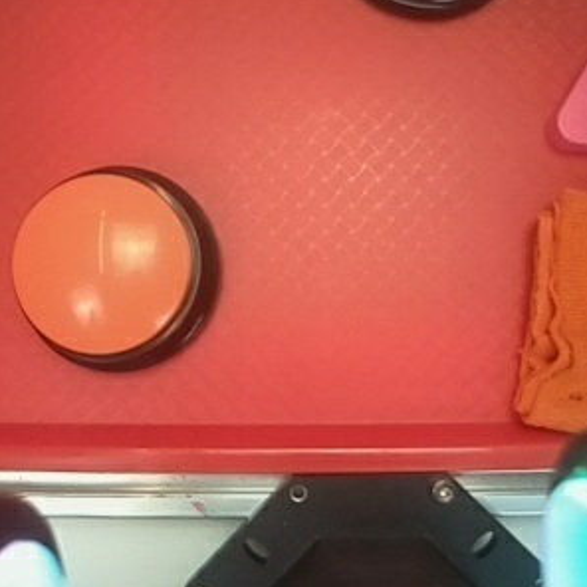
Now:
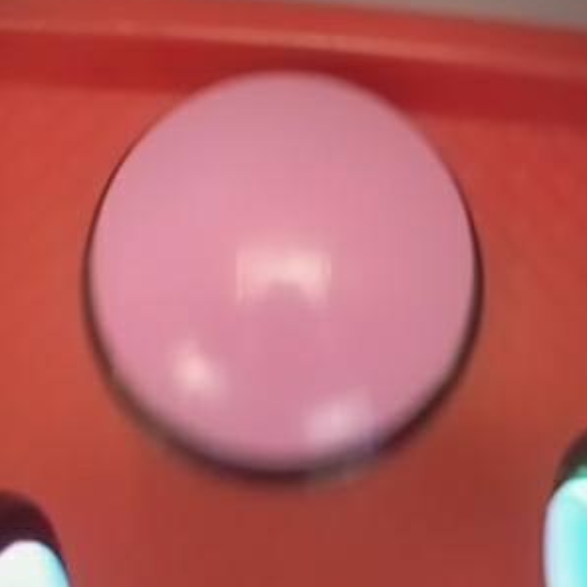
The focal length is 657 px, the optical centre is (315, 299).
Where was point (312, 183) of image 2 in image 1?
out of view
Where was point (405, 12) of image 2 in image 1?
out of view
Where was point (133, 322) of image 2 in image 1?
out of view
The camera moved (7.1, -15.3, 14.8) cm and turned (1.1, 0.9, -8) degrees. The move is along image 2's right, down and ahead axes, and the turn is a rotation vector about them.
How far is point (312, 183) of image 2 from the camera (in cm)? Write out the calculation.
Same point in image 1: out of view, so can't triangulate
Estimated depth ~ 12.1 cm
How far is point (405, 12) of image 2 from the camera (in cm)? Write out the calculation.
Same point in image 1: out of view, so can't triangulate
Estimated depth ~ 14.7 cm
